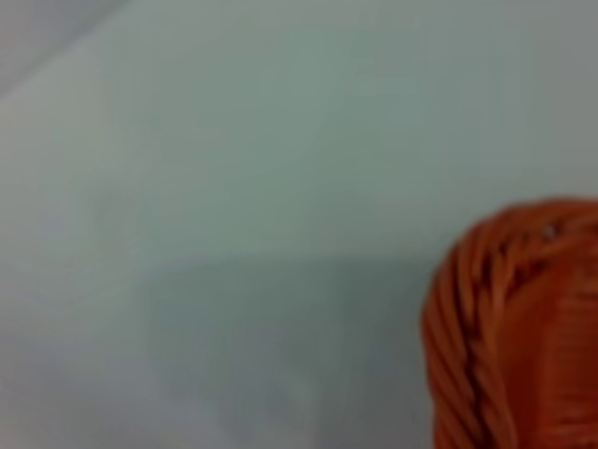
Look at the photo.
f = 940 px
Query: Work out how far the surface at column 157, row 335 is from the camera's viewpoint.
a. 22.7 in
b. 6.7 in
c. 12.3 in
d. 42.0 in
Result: c
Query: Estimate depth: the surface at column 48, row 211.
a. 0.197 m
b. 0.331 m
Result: b
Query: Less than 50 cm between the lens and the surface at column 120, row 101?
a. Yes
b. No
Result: a
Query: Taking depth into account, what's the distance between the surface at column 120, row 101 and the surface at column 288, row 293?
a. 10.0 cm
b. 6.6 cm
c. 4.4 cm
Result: a
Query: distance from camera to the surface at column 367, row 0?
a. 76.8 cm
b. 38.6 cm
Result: b
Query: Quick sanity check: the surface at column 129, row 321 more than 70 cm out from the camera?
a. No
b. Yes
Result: a
